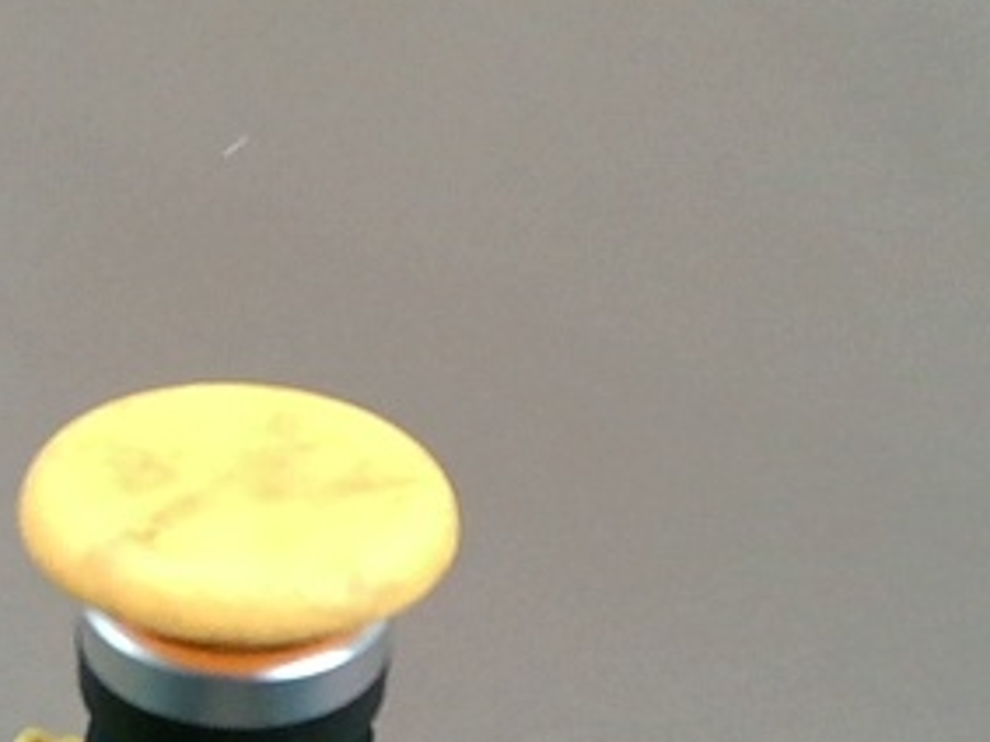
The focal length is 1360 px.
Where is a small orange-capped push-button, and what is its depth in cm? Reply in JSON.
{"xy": [236, 523], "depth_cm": 11.5}
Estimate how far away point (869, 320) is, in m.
0.344
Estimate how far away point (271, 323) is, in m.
0.319
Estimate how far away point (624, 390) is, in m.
0.319
